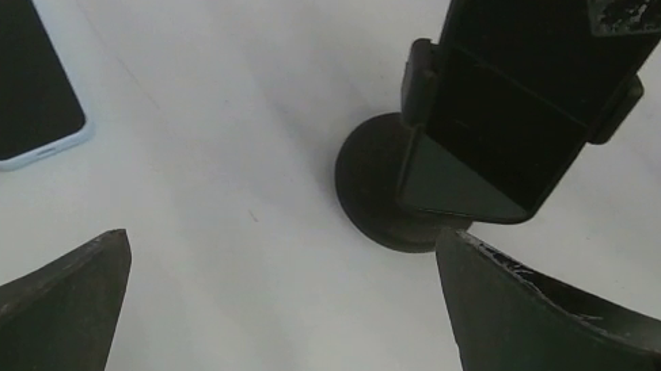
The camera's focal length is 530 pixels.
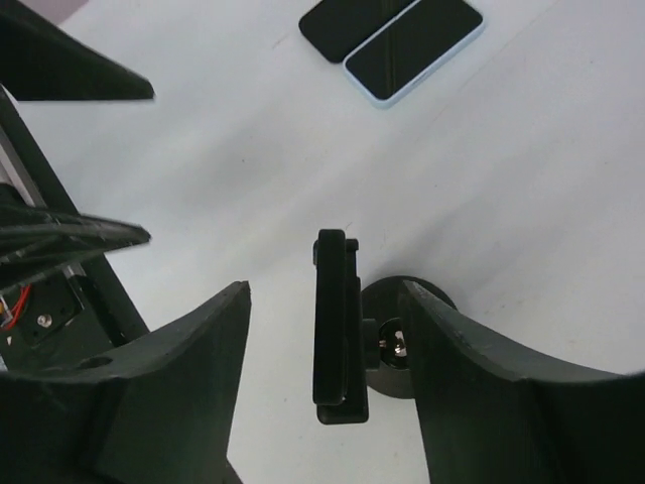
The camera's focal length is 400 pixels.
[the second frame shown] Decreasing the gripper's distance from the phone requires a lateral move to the right.
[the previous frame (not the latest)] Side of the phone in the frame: left.
